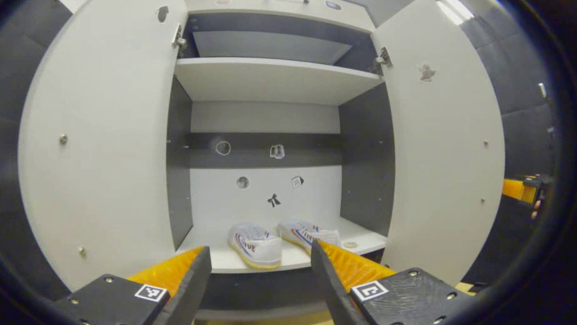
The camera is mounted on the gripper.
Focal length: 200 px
The distance between the lens and the bottom shelf at pixel (360, 239) is 17.8 inches.
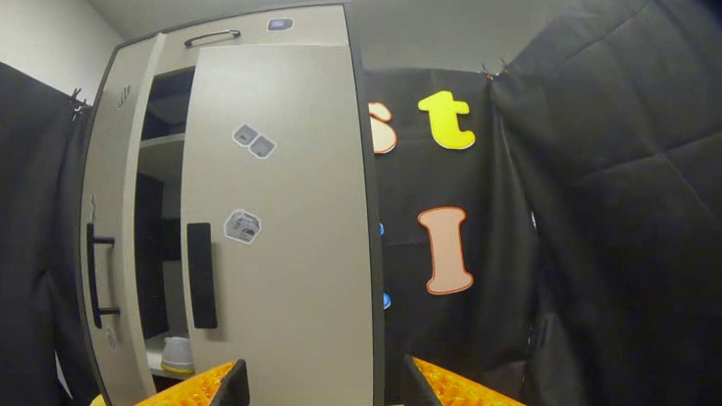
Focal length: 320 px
The distance between the lens and the spot at (199, 352) is 12.1 inches.
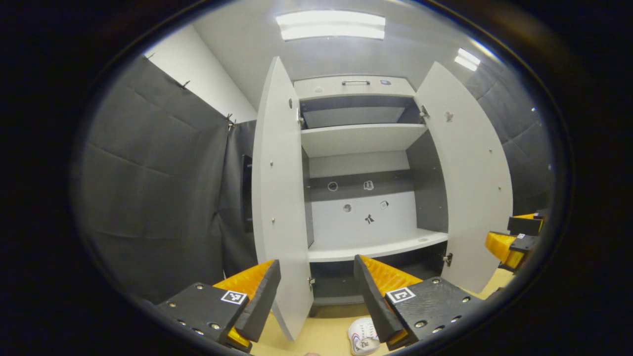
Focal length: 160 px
The distance between the lens and the open shoe cabinet at pixel (364, 198) is 24.8 inches.
